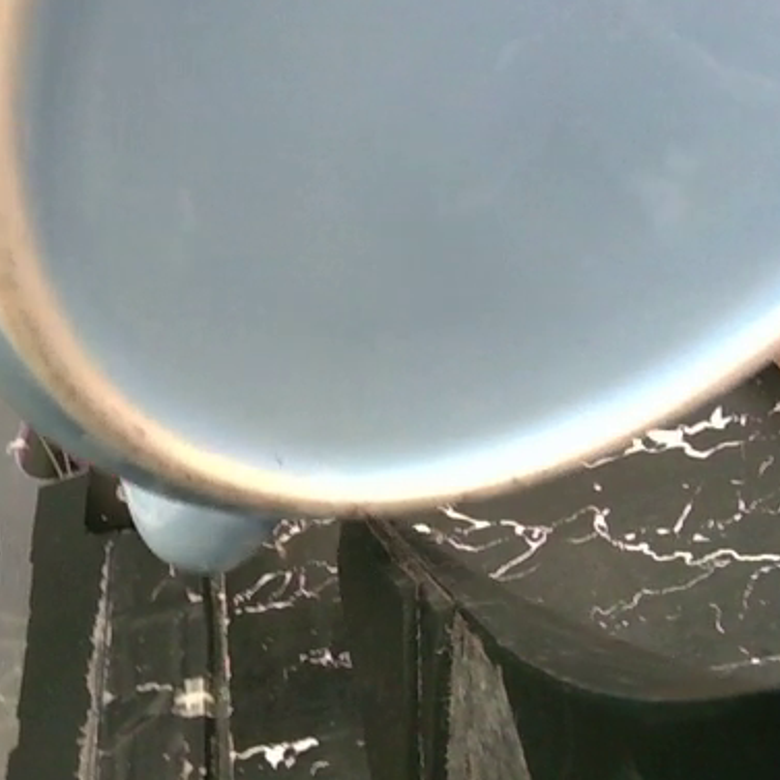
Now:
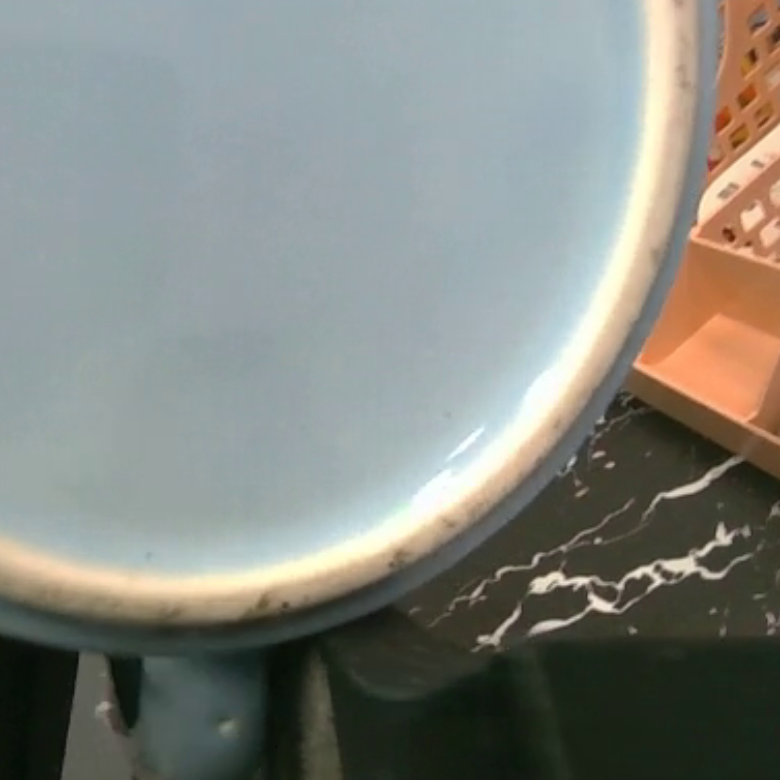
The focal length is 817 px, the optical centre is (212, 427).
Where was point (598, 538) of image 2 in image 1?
hidden
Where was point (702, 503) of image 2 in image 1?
hidden
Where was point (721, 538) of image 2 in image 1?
[714, 421]
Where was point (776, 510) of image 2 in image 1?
out of view
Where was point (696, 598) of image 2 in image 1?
[671, 471]
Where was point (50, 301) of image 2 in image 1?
out of view
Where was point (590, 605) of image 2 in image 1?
hidden
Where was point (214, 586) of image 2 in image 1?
moved
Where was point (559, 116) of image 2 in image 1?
out of view
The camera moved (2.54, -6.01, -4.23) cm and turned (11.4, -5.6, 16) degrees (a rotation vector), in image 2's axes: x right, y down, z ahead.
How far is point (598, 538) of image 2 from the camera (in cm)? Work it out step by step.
Same point in image 1: hidden, so can't triangulate
Depth by eye ≈ 47.2 cm
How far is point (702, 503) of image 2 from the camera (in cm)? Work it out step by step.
Same point in image 1: hidden, so can't triangulate
Depth by eye ≈ 44.5 cm
